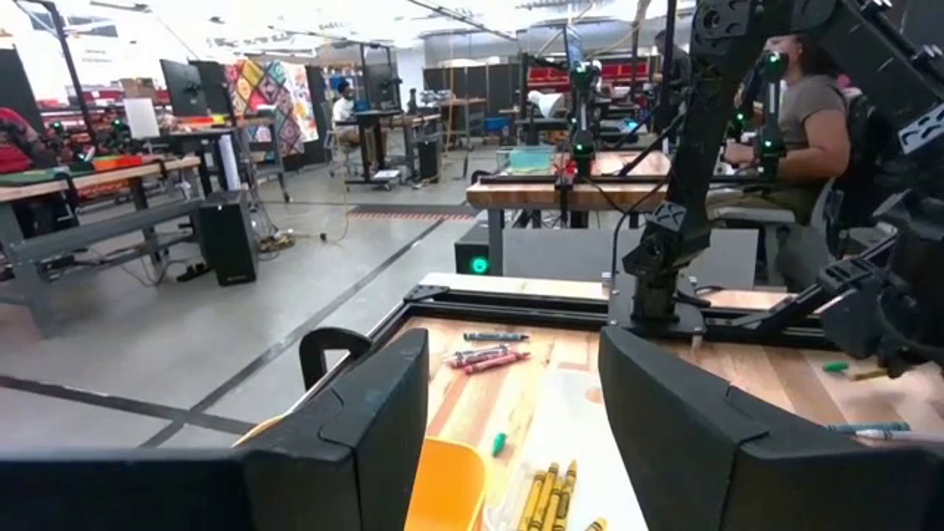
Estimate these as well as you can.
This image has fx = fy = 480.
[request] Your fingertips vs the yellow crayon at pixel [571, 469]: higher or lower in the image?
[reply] higher
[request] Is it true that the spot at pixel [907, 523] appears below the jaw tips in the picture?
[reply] yes
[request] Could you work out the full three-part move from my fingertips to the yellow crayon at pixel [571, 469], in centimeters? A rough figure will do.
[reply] right 8 centimetres, down 26 centimetres, forward 25 centimetres
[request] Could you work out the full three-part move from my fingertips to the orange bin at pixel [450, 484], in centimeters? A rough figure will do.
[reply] left 3 centimetres, down 23 centimetres, forward 19 centimetres
